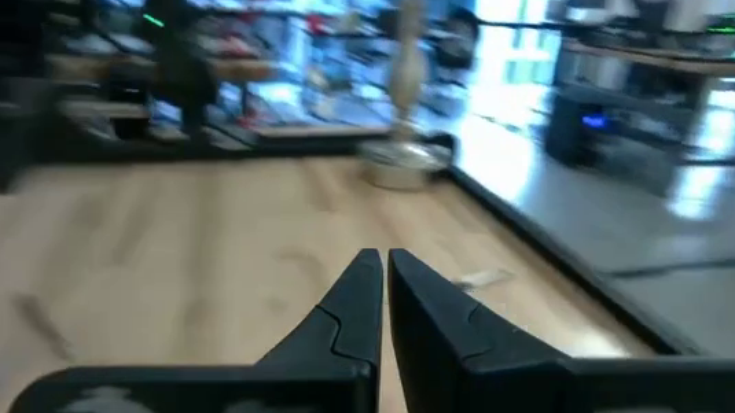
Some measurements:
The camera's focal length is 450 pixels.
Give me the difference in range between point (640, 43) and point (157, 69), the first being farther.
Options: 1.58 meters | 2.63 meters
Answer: 2.63 meters
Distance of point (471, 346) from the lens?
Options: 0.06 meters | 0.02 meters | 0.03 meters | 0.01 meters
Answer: 0.06 meters
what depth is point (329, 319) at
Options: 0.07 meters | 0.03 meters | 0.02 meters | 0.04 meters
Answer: 0.07 meters
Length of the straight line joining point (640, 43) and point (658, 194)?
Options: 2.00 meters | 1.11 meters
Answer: 1.11 meters
